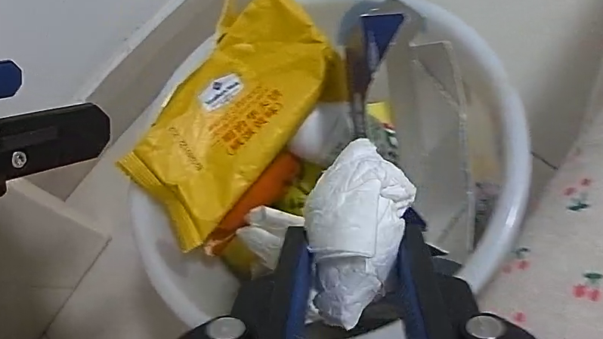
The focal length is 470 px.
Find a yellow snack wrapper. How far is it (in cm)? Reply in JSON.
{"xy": [227, 121], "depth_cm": 21.9}
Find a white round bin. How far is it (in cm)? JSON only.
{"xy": [198, 288], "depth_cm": 19.9}
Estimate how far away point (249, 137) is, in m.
0.212
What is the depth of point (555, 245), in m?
0.153
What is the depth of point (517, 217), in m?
0.165
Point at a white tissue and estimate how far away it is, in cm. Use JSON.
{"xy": [361, 196], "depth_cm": 11.5}
